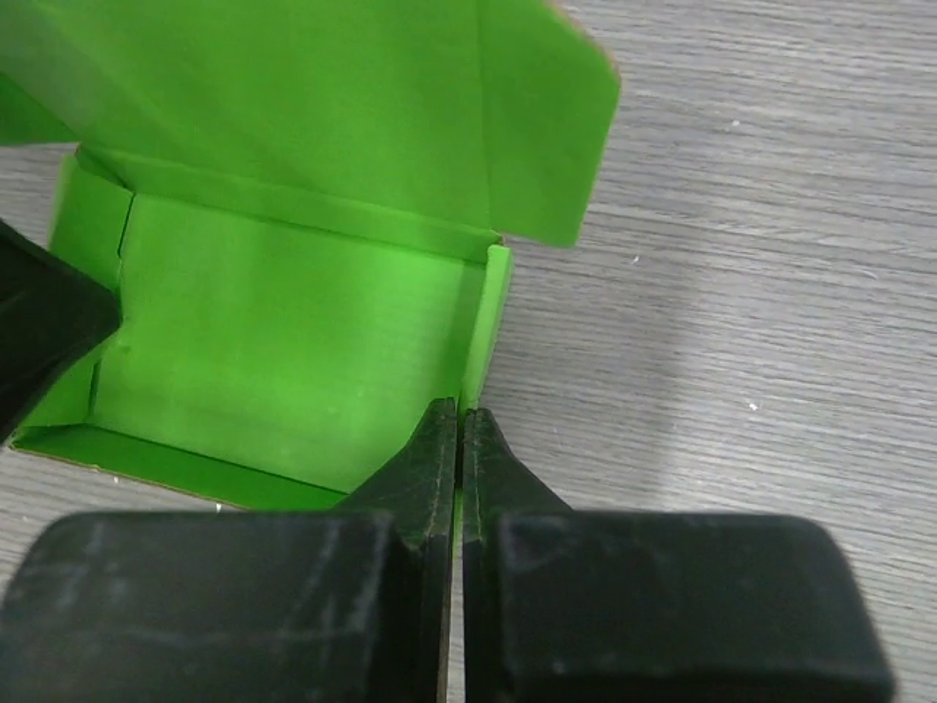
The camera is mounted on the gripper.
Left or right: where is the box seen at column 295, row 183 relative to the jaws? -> Left!
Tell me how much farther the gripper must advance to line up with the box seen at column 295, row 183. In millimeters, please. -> About 45 mm, forward only.
